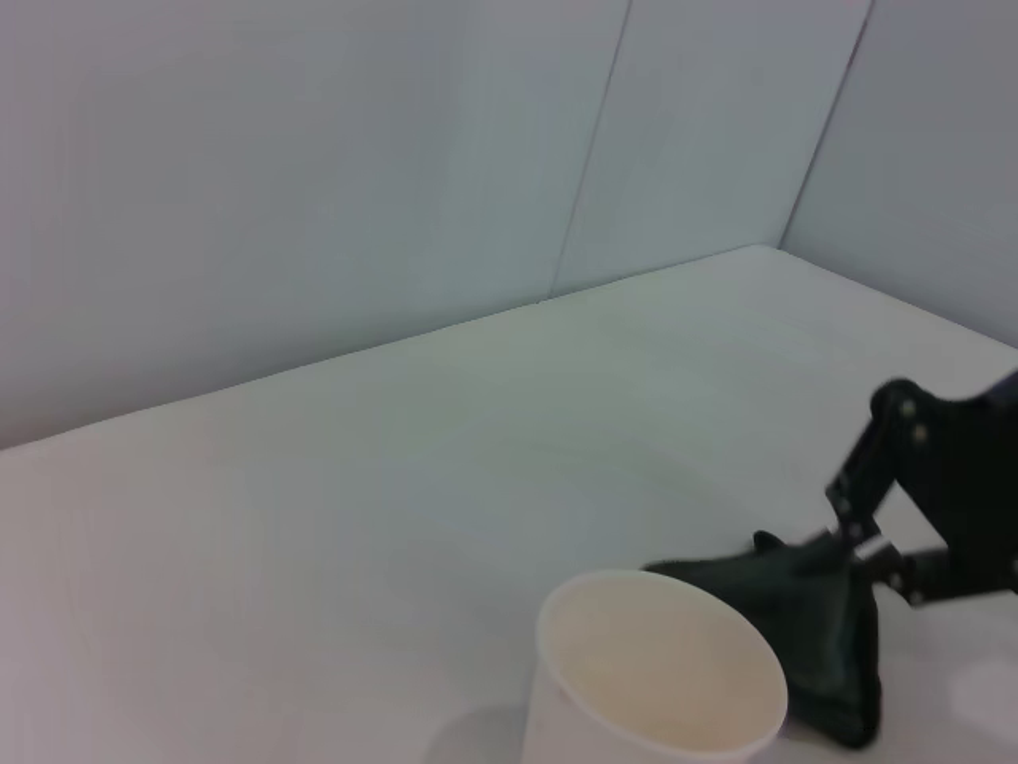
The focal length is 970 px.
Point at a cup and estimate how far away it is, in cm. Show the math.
Pixel: (656, 675)
Edge pixels: (538, 667), (780, 667)
Span in pixels = 780 - 538 = 242 px
Physical span ≈ 7.4 cm
Distance from the camera = focal length · physical span / span in pixels = 970 · 7.4 / 242 = 29.7 cm
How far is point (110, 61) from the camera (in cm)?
39.8
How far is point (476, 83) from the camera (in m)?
0.555
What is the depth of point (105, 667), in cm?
33.4
